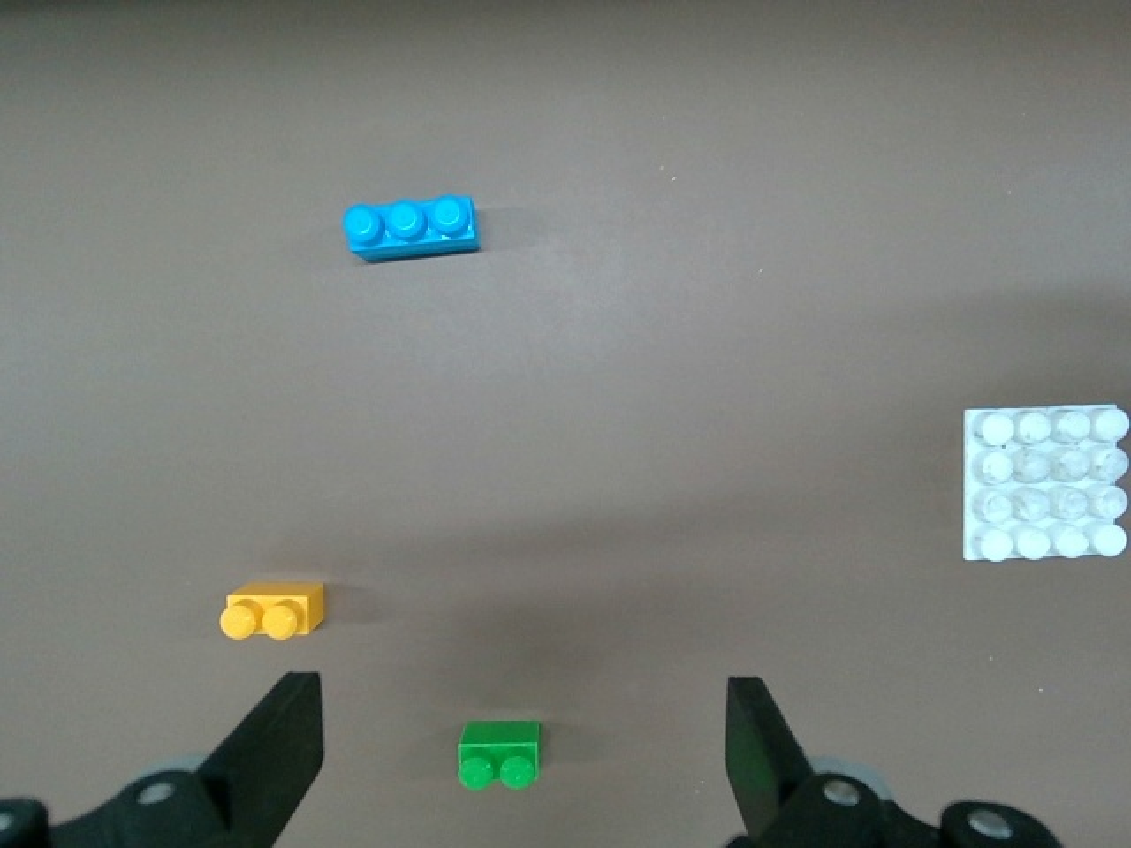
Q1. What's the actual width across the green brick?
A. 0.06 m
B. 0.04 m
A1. A

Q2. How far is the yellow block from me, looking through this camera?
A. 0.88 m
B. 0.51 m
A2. B

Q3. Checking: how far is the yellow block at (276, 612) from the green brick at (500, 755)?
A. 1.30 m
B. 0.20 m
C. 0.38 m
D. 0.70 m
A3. B

